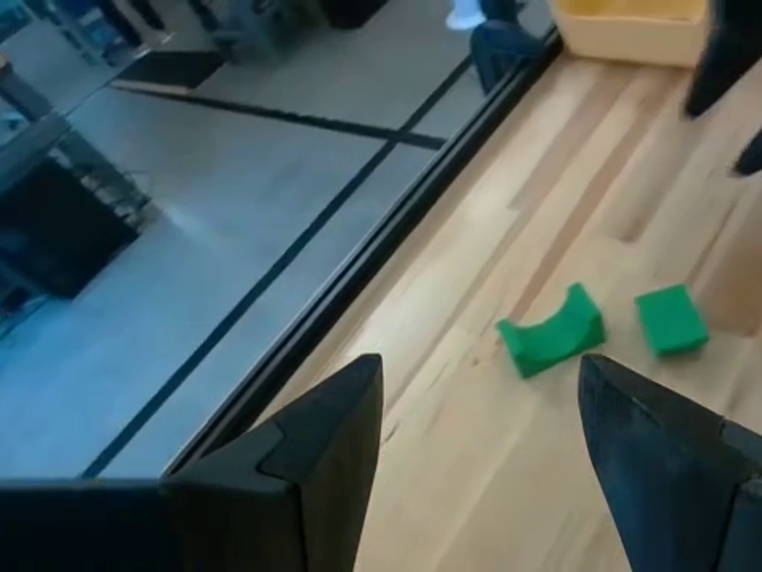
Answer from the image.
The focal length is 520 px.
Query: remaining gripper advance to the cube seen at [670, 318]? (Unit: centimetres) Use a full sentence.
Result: In the pointing direction, the distance still to close between the jaws and the cube seen at [670, 318] is 17.6 centimetres.
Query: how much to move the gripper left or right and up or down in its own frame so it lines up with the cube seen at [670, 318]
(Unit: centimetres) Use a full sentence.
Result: The in-plane displacement from the gripper axis to the cube seen at [670, 318] amounts to 12.2 centimetres to the right and 6.0 centimetres down.
